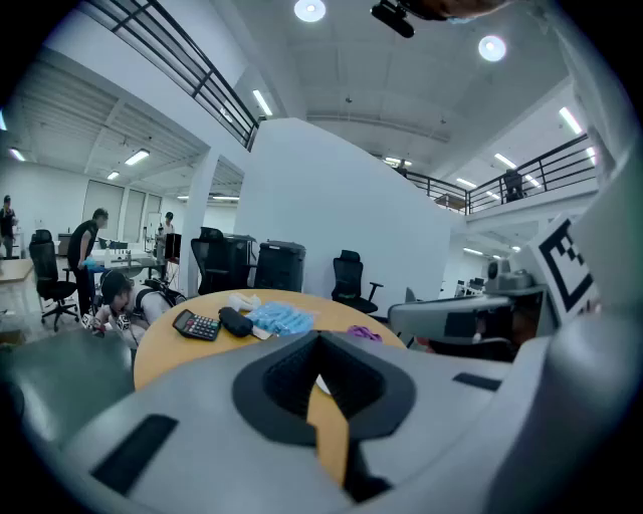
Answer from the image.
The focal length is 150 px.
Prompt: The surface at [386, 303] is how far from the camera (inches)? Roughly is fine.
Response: Roughly 92 in.

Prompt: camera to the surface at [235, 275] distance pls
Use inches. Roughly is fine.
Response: Roughly 74 in.

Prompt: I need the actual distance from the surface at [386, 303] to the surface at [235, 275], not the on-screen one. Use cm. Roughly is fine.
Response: Roughly 233 cm.

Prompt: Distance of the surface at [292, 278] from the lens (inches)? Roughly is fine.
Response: Roughly 72 in.

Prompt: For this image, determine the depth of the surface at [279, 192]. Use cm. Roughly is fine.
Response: Roughly 247 cm.

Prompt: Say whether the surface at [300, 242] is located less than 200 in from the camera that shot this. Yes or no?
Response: Yes.

